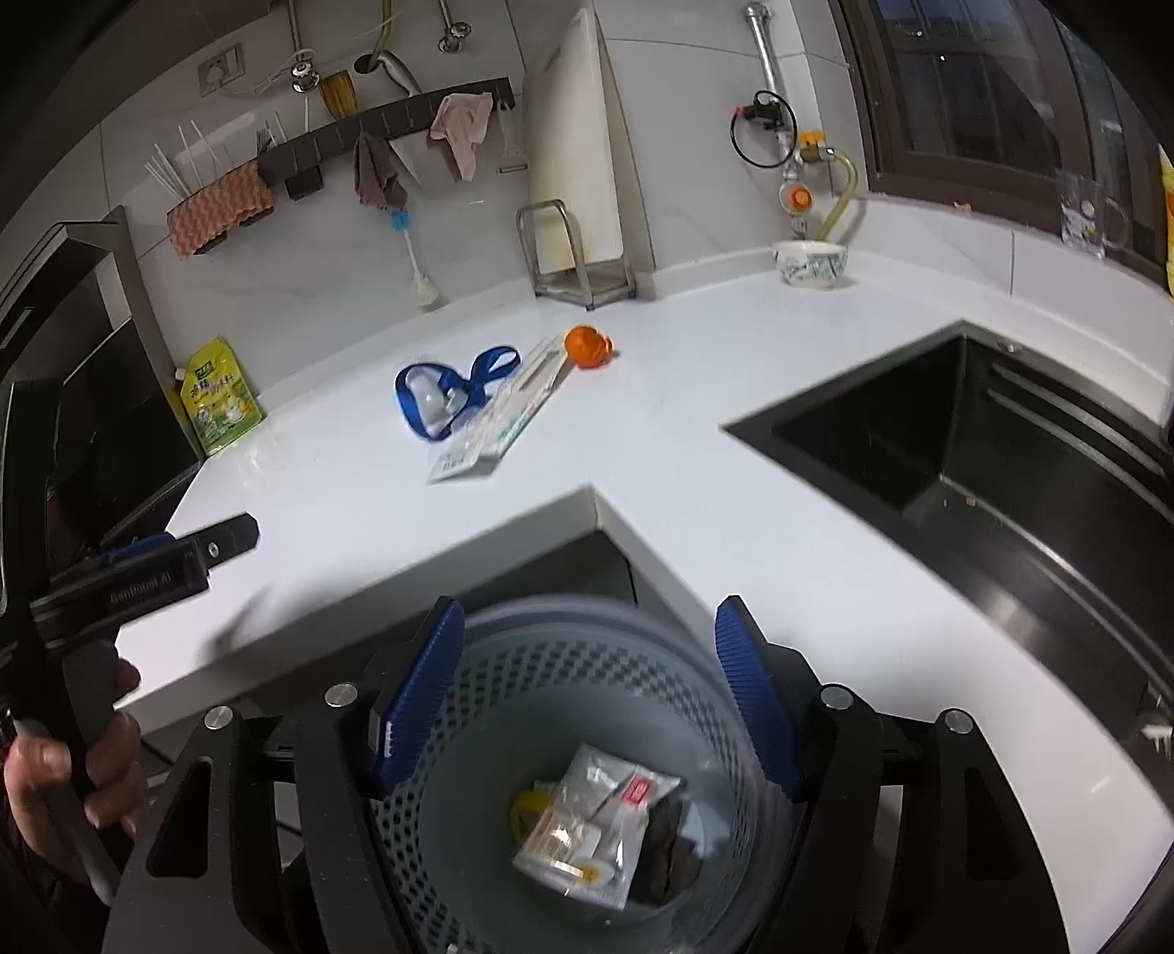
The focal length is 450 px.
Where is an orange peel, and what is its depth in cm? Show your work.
Position in the image: (588, 347)
Endpoints: (566, 333), (607, 363)
Apparent span = sqrt((607 - 566)**2 + (363 - 333)**2) = 51 px
Real span ~ 4.8 cm
Distance = focal length * real span / apparent span = 450 * 4.8 / 51 = 42.4 cm
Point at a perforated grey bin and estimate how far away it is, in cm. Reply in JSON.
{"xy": [514, 676], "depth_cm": 32.4}
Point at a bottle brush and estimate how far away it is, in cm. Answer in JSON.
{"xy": [423, 279], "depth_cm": 65.9}
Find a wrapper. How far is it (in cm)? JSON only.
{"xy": [500, 426], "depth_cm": 35.5}
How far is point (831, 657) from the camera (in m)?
0.152
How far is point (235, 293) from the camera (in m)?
0.521
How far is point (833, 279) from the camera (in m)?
0.508
